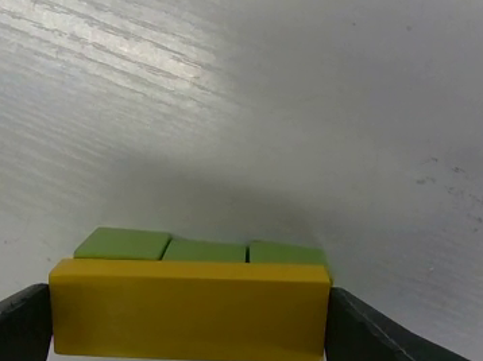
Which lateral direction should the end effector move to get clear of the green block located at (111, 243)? right
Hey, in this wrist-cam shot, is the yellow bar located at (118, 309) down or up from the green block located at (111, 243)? down
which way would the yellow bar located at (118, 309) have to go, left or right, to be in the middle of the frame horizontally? right
